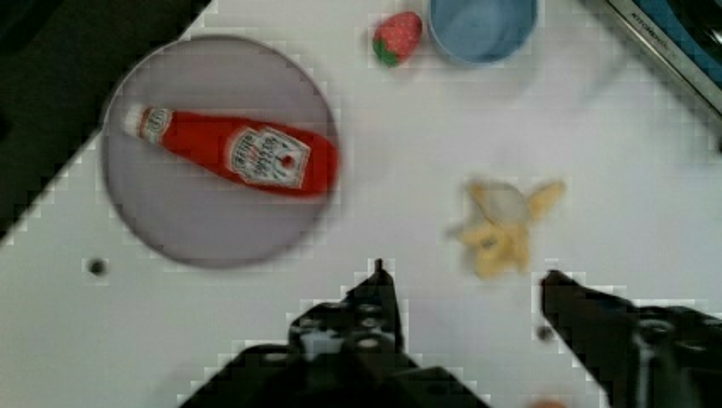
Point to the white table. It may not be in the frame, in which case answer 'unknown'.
[256, 332]
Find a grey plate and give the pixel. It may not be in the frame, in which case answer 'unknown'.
[212, 230]
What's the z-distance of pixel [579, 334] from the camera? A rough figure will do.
about 15 cm
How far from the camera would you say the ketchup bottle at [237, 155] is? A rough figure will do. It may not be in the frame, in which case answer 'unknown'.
about 53 cm
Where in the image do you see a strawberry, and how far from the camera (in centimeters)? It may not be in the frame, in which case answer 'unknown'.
[395, 39], 55 cm
